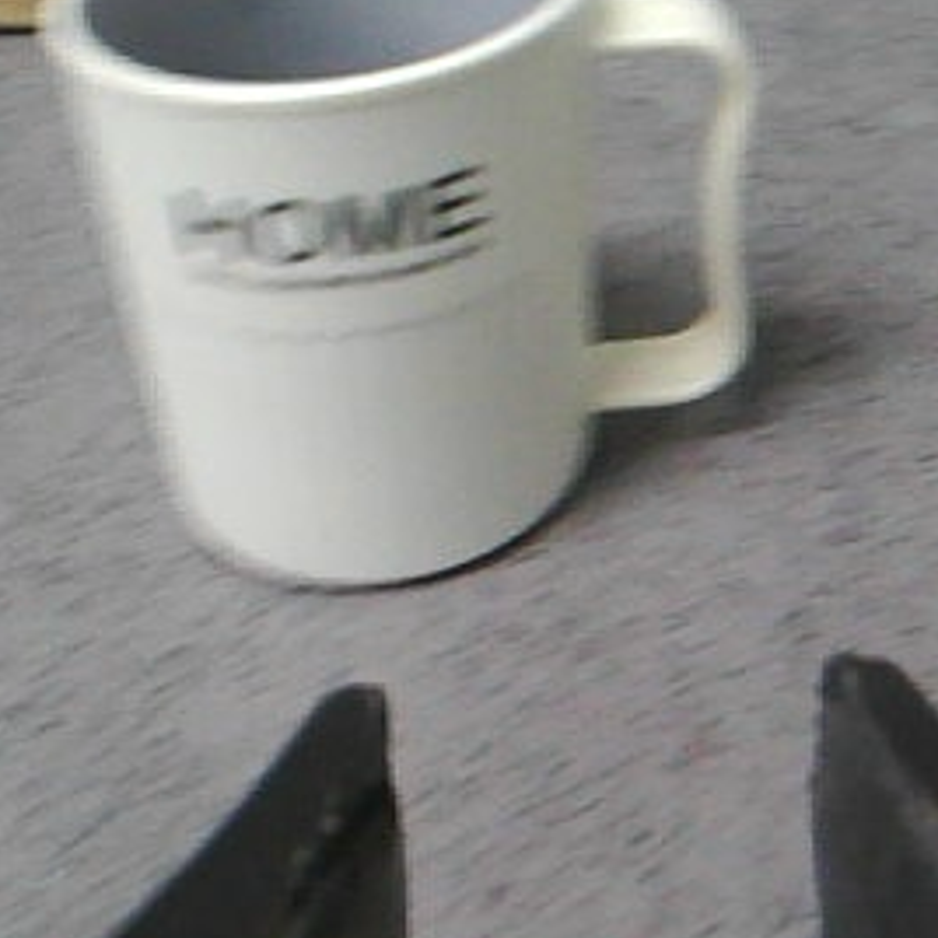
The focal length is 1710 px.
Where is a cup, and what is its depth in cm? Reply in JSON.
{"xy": [432, 110], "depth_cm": 23.3}
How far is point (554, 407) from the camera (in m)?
0.286
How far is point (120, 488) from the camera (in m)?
0.312
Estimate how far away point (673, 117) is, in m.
0.418
